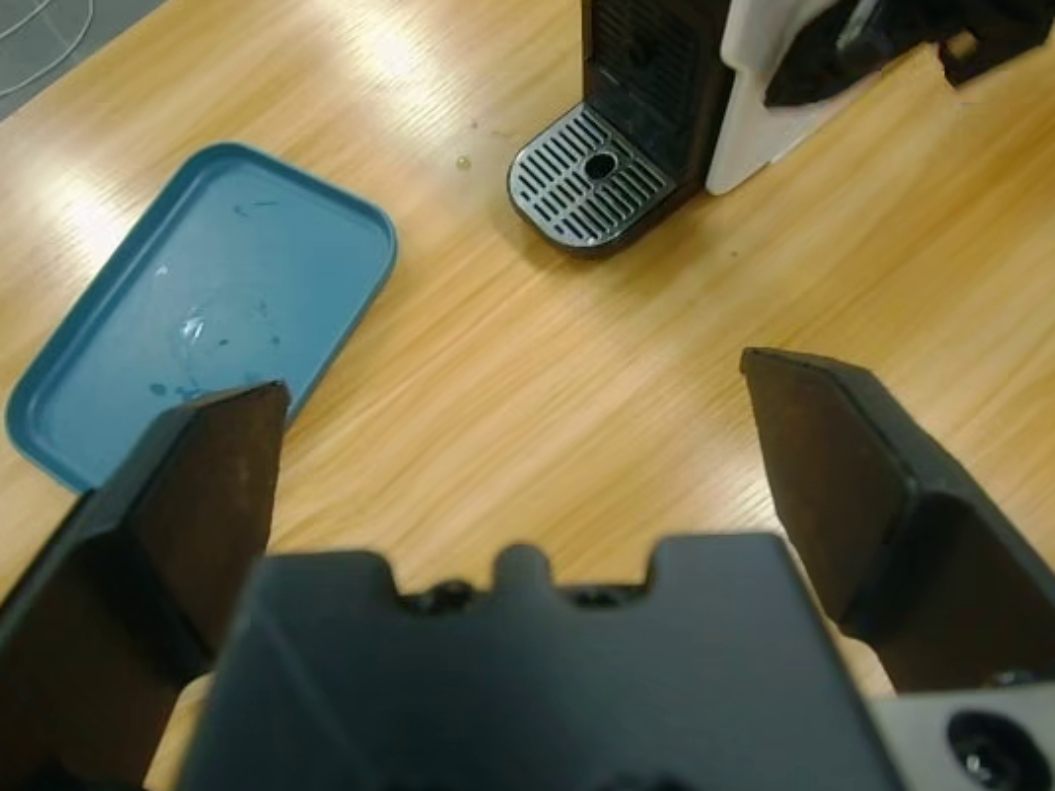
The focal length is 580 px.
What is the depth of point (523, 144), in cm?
38.0
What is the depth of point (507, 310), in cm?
35.1
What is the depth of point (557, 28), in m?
0.401
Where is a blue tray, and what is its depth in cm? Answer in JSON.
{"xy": [251, 269], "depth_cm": 37.7}
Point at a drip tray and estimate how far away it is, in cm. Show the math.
Location: (578, 180)
Endpoints: (538, 229), (626, 141)
Span in the image = √((626 − 538)² + (229 − 141)²) = 124 px
True span ≈ 7.4 cm
Distance from the camera = focal length × true span / span in the image = 580 × 7.4 / 124 = 34.6 cm
